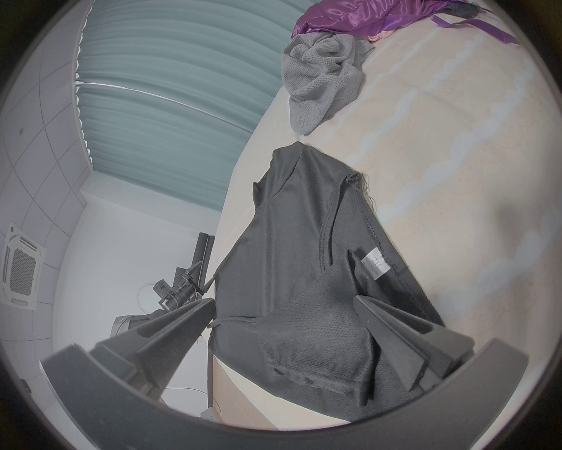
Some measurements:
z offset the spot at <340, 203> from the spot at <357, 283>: 4.5 cm
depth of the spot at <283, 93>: 64.8 cm
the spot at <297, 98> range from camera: 22.2 cm
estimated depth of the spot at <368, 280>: 9.9 cm
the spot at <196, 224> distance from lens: 222.9 cm
